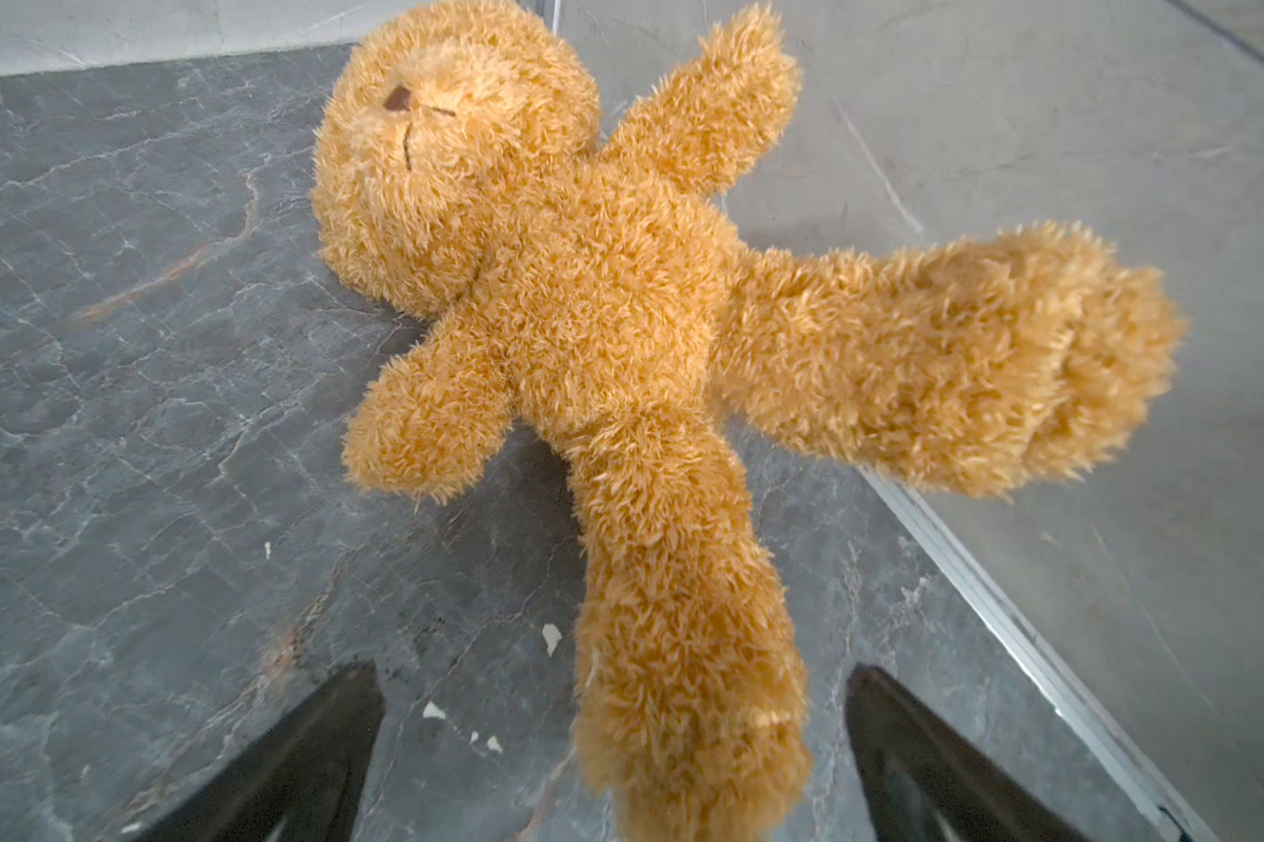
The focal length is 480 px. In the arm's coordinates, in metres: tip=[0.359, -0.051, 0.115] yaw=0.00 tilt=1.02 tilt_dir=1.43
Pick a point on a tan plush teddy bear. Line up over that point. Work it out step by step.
Tan plush teddy bear: at (970, 367)
Spot straight below the gripper: (584, 699)
Gap right in the image ≈ 0.085 m
Gap up in the image ≈ 0.068 m
Image right, in the arm's axes = (cos(yaw), sin(yaw)) = (cos(0.00), sin(0.00)) = (1.000, 0.000)
Image up, in the arm's axes = (-sin(yaw), cos(yaw)) = (0.000, 1.000)
Move = gap right × image right + gap up × image up = 0.085 × (1.000, 0.000) + 0.068 × (0.000, 1.000) = (0.085, 0.068) m
Goal = tip + move = (0.359, -0.051) + (0.085, 0.068) = (0.444, 0.017) m
Length of the move = √(0.085² + 0.068²) = 0.109 m
Lined up before moving (within 0.02 m)? 0.109 ≥ 0.02, so no
